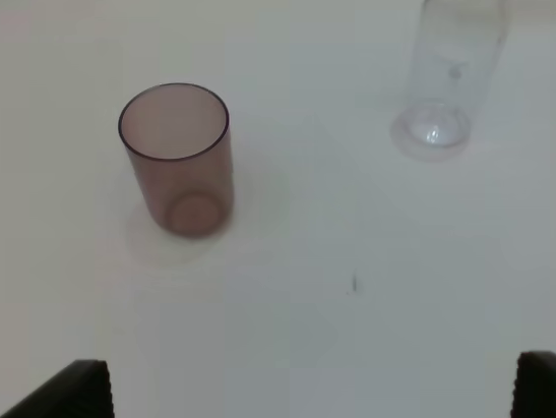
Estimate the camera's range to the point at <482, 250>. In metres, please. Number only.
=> 0.427
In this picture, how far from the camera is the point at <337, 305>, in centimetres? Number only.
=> 40.0
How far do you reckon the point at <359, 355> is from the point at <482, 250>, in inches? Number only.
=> 4.8
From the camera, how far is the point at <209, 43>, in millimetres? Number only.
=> 579
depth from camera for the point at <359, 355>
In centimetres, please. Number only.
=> 37.8
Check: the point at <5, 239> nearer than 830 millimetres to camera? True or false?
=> true
